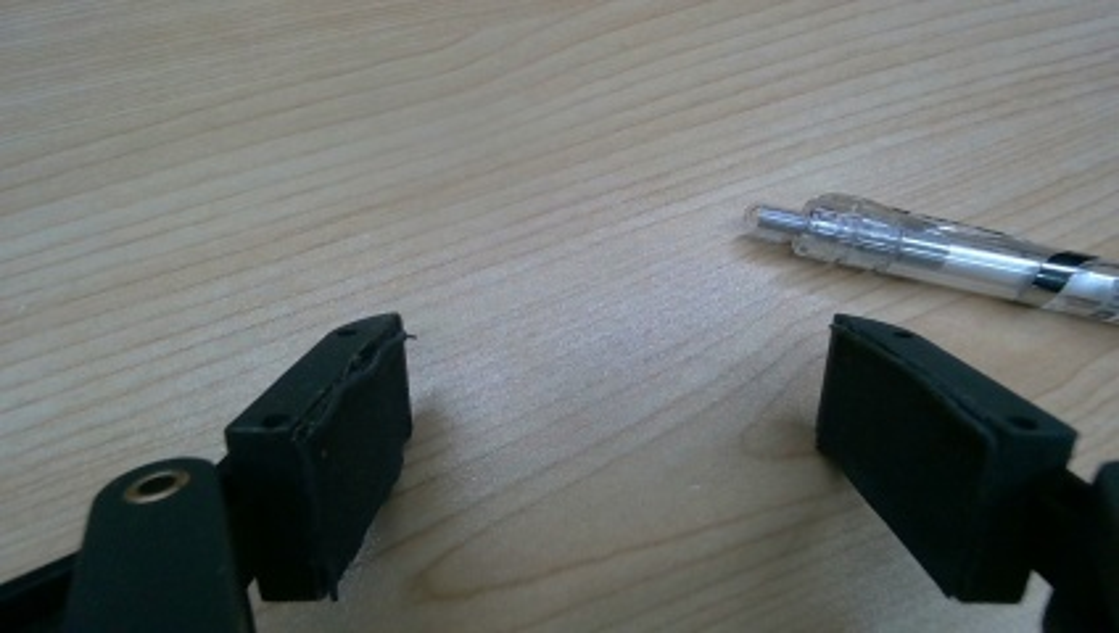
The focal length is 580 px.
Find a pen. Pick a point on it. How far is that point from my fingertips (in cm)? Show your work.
Where the fingertips would meet: at (608, 354), depth ≈ 11.4 cm
Pen: at (954, 257), depth ≈ 11.4 cm
Ahead = object depth - fingertip depth = 11.4 - 11.4 = 0.0 cm
Right of the fingertips ≈ 6.9 cm
Down from the fingertips ≈ -1.9 cm
Straight-line distance = sqrt(ahead^2 + right^2 + down^2) = sqrt(0.0^2 + 6.9^2 + (-1.9)^2) = 7.2 cm
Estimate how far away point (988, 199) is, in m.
0.131
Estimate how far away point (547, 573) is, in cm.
9.3
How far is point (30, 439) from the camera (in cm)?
10.3
